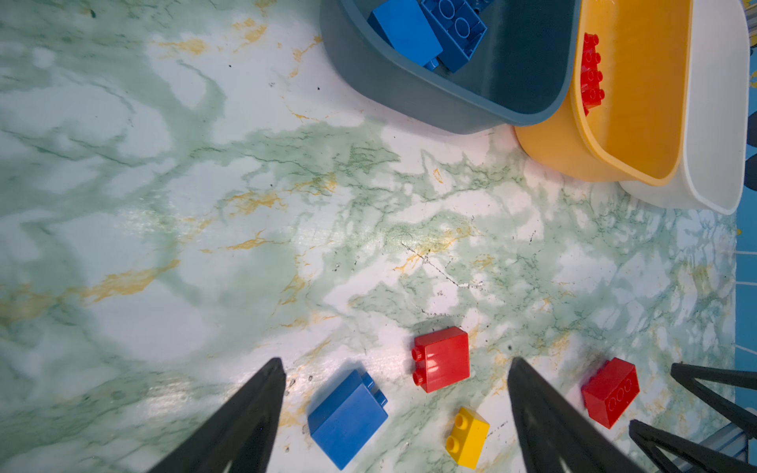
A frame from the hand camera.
To end up at the orange-yellow tub seen at (624, 143), does the blue brick seen at (348, 418) have to move farther from the camera or closer to it?

Farther.

So in this frame, is the yellow brick seen at (466, 440) off to the left or the right of the gripper?

Right.

Which way across the photo must the orange-yellow tub seen at (624, 143) be dragged so that it reaches the yellow brick seen at (466, 440)? Answer right or left.

Left.

Would you say my fingertips are to the right of the blue brick seen at (348, 418)? Answer yes or no.

Yes.

Is advancing the gripper 7 cm enough to take its fingertips past the yellow brick seen at (466, 440)? Answer yes or no.

Yes.

